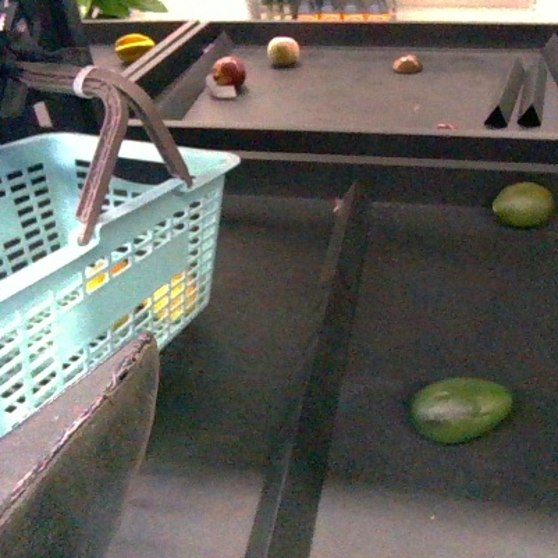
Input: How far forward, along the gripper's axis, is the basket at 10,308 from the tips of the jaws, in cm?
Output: 21.1
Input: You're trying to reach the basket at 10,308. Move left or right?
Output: left
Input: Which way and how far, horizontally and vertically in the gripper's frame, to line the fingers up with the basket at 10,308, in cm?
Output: left by 22.6, down by 15.6
